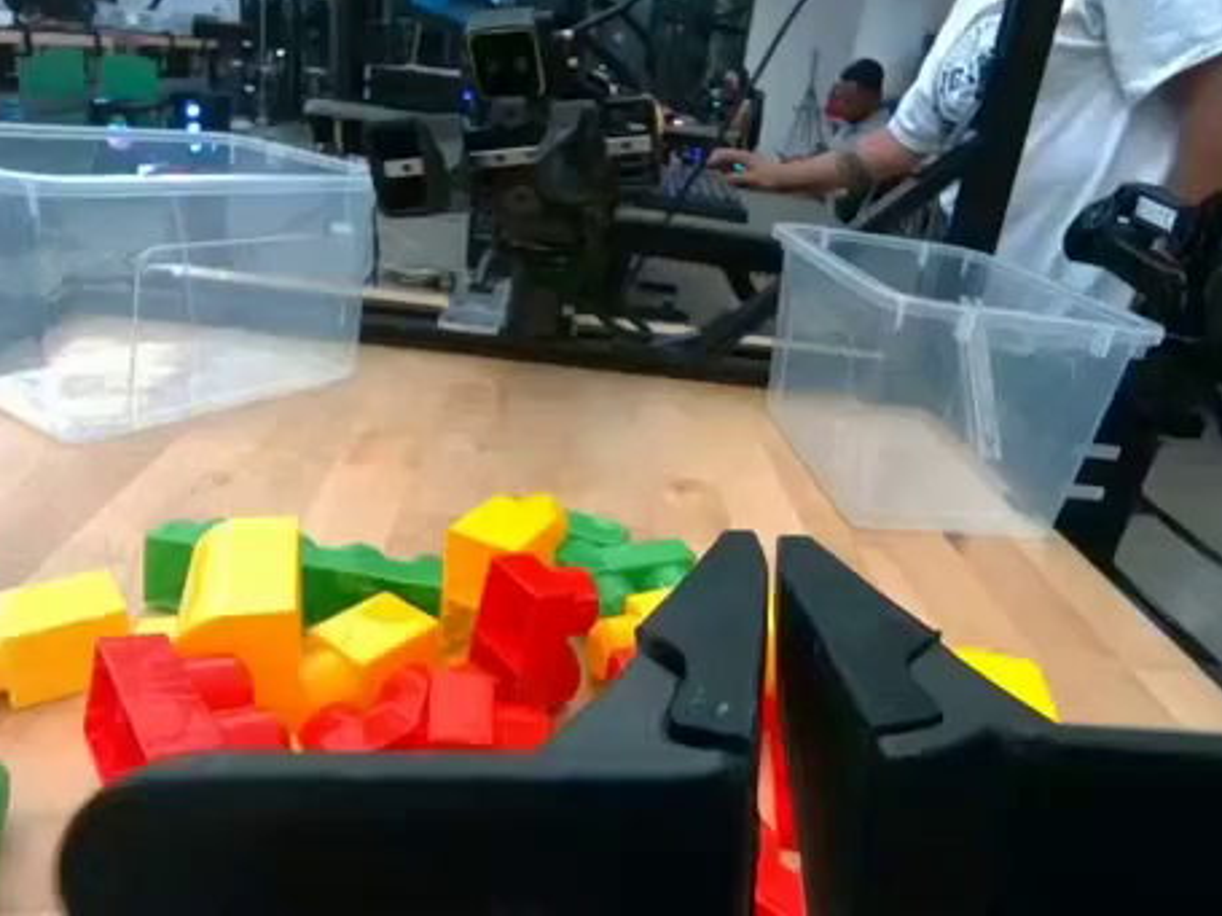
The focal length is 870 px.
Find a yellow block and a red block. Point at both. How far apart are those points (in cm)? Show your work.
Yellow block: at (14, 651), depth ≈ 30.2 cm
Red block: at (541, 597), depth ≈ 31.2 cm
Difference in the image plane ≈ 18.4 cm
Depth difference = 31.2 - 30.2 = 1.0 cm
Straight-line distance = √(difference in the image plane² + depth difference²) = √(18.4² + 1.0²) = 18.4 cm
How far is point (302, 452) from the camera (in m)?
0.54
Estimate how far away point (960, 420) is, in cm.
54.5
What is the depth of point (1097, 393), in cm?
55.4
